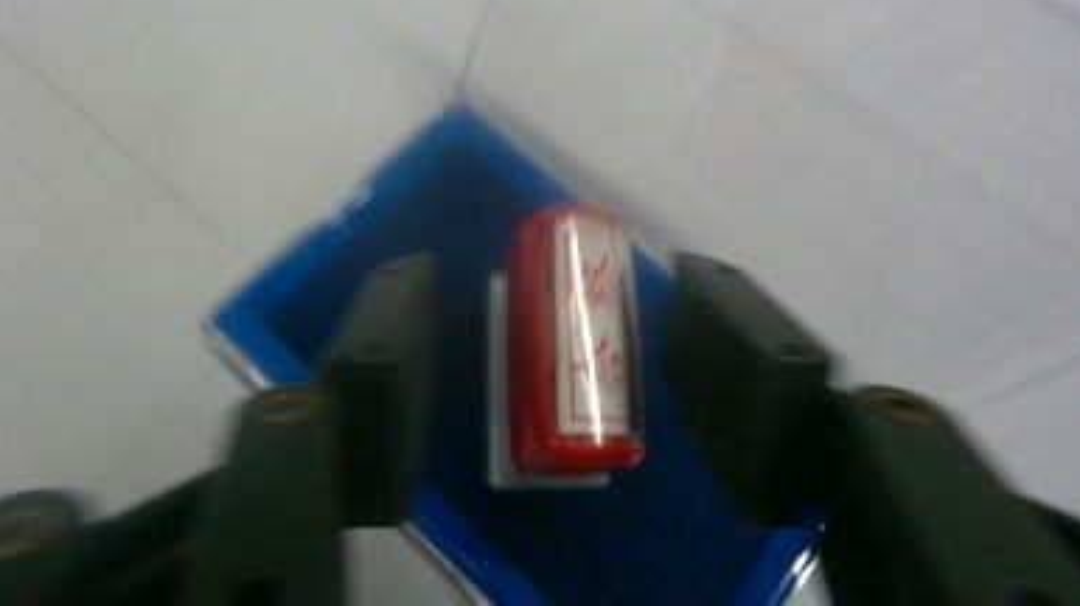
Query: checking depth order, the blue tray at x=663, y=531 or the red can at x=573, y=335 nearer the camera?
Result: the red can
